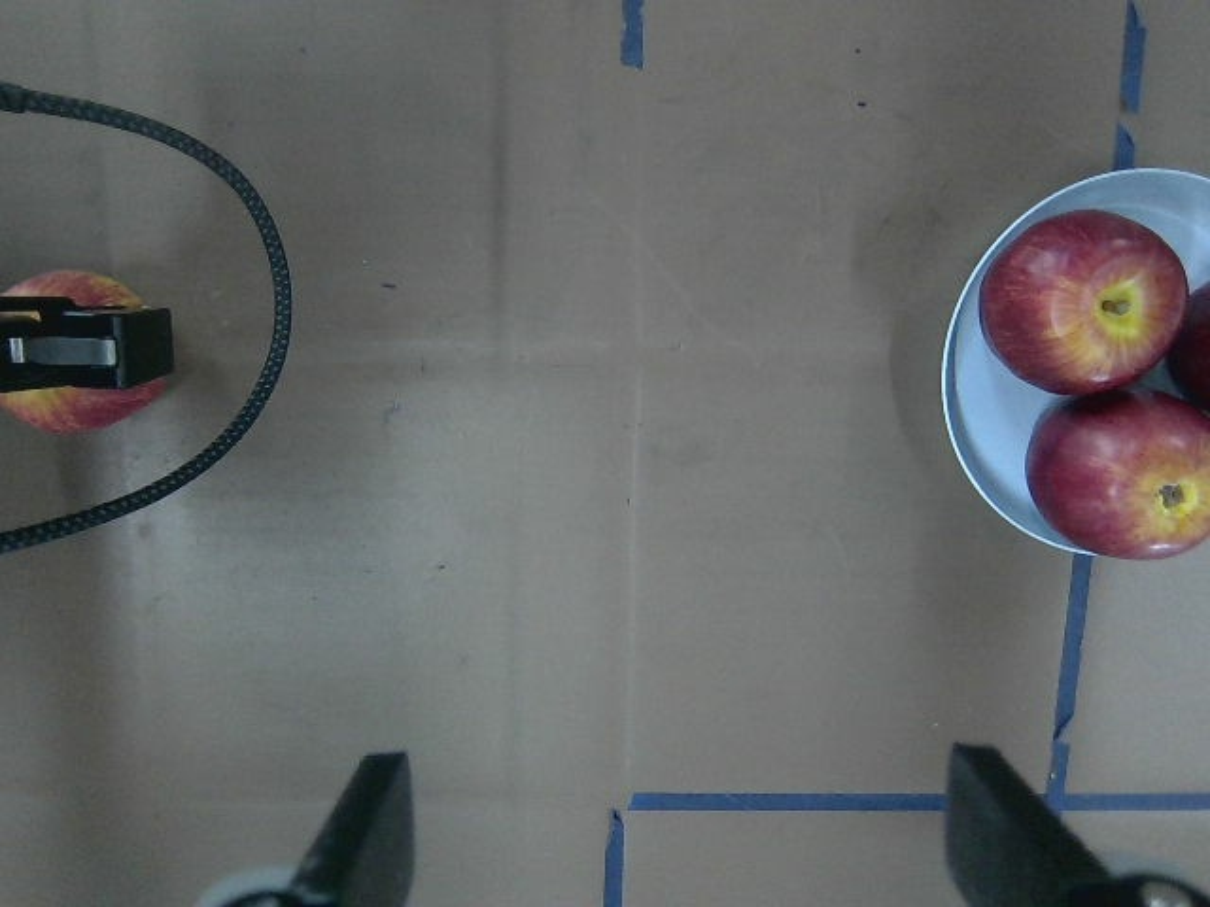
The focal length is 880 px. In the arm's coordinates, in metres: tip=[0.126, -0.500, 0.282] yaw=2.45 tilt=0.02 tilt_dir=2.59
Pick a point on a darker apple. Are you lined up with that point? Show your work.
Darker apple: pixel (1116, 458)
Going straight down, the gripper lands at: (625, 515)
Gap right in the picture ~ 0.210 m
Gap up in the picture ~ 0.030 m
Picture right, in the arm's axes = (cos(yaw), sin(yaw)) = (cos(2.45), sin(2.45)) = (-0.770, 0.638)
Picture up, in the arm's axes = (-sin(yaw), cos(yaw)) = (-0.638, -0.770)
Move = gap right * picture right + gap up * picture up = 0.210 * (-0.770, 0.638) + 0.030 * (-0.638, -0.770) = (-0.181, 0.111) m
Goal = tip + move = (0.126, -0.500) + (-0.181, 0.111) = (-0.055, -0.389) m
Distance to move = sqrt((-0.181)**2 + 0.111**2) = 0.212 m
Lined up (within 0.02 m)? 0.212 >= 0.02, so no
